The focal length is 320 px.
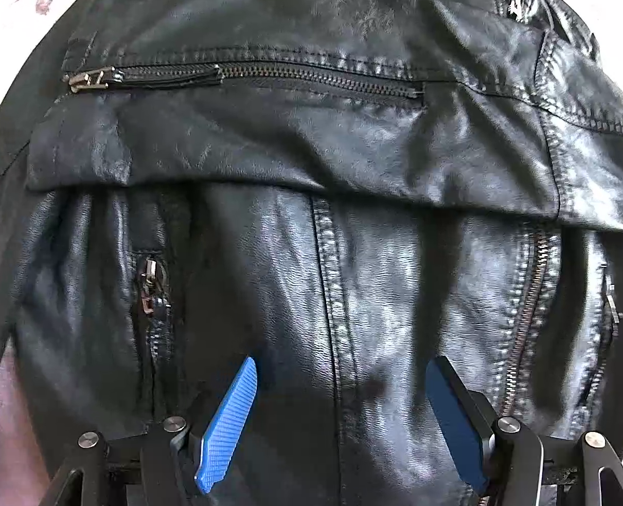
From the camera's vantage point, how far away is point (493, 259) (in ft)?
0.406

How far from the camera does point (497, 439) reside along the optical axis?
0.198ft

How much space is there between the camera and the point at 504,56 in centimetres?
10.8

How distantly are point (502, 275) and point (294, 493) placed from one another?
0.474 ft

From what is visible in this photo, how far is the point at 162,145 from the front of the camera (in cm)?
12.3

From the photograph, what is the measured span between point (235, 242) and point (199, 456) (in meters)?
0.079

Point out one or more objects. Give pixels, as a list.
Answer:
- black leather jacket (342, 248)

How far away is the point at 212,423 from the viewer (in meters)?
0.076

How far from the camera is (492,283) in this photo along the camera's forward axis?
0.123 m

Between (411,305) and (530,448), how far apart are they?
82mm

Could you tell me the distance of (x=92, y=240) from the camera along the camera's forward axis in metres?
0.134

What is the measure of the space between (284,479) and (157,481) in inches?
3.58

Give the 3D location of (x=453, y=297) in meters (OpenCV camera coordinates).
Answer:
(0.060, 0.019, 0.123)

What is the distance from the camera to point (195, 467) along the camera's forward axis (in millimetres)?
61

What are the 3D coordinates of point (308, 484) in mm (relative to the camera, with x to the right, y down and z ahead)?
(-4, 109, 118)
